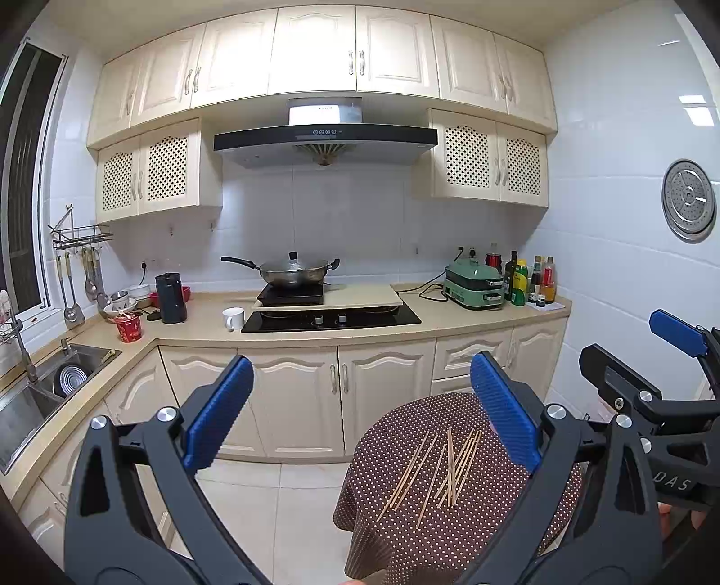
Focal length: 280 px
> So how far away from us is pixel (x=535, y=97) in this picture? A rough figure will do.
1.02m.
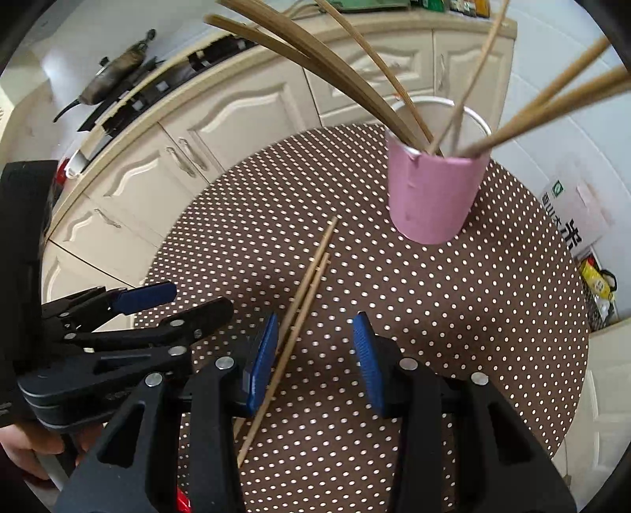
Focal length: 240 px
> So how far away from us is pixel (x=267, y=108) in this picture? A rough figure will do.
0.56m.
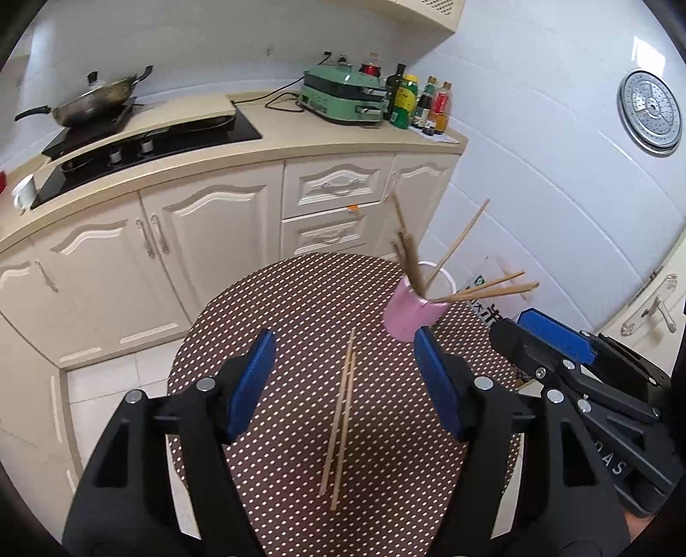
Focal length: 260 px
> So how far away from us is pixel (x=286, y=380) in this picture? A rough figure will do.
0.33m.
